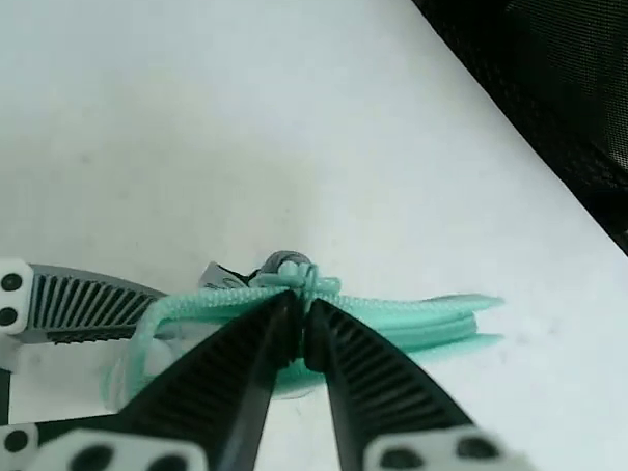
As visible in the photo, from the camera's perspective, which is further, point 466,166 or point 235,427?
point 466,166

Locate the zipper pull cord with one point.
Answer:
(294, 275)

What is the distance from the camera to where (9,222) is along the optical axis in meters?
0.298

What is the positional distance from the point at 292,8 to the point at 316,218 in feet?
0.577

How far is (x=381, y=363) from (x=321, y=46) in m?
0.335

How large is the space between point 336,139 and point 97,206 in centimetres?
17.9

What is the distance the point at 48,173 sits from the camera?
1.017 feet

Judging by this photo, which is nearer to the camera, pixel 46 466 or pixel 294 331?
pixel 46 466

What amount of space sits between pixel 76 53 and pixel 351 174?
213 mm

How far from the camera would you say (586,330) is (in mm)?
389

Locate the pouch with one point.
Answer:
[408,316]

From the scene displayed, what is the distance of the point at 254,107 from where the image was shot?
0.356m

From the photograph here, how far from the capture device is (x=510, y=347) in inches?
14.46

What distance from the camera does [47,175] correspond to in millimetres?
309

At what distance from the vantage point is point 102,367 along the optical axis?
29.2 centimetres

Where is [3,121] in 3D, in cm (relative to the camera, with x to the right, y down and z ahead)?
(-20.2, -7.4, 31.0)

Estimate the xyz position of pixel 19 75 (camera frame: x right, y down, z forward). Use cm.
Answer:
(-19.8, -10.8, 31.9)

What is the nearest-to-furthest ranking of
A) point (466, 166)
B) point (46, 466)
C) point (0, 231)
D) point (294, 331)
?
point (46, 466) < point (294, 331) < point (0, 231) < point (466, 166)

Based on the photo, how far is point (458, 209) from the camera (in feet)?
1.255
